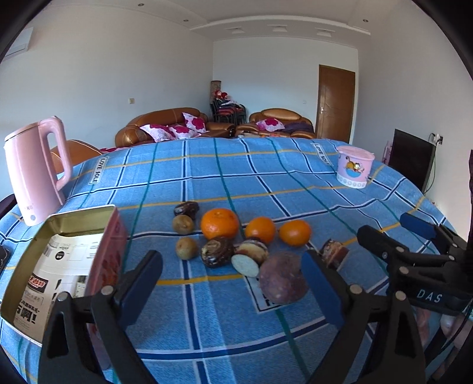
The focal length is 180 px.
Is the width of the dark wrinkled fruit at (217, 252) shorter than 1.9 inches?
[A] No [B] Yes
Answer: [B]
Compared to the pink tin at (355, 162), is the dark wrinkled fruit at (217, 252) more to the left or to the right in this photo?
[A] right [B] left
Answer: [B]
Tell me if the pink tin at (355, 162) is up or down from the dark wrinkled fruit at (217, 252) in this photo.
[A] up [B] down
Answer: [A]
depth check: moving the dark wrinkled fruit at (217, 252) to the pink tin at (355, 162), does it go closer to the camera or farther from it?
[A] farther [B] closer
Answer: [A]
